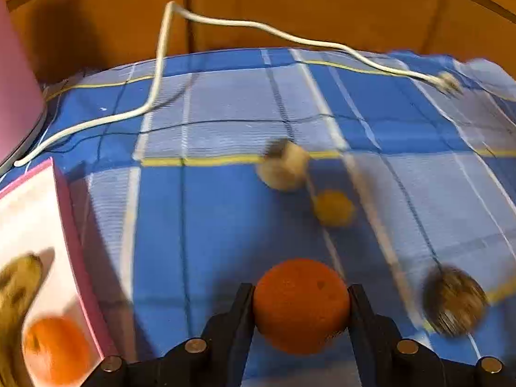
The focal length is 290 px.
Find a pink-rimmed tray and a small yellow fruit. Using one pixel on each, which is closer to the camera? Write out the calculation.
Pink-rimmed tray: at (69, 217), depth: about 14.8 cm
Small yellow fruit: at (334, 208), depth: about 18.6 cm
Comparison: 14.8 < 18.6
Answer: pink-rimmed tray
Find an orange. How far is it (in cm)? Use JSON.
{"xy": [301, 304], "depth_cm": 9.5}
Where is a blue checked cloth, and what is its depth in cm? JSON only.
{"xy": [218, 226], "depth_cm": 18.3}
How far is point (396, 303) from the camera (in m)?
0.17
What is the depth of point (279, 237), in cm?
18.7
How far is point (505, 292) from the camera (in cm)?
18.5
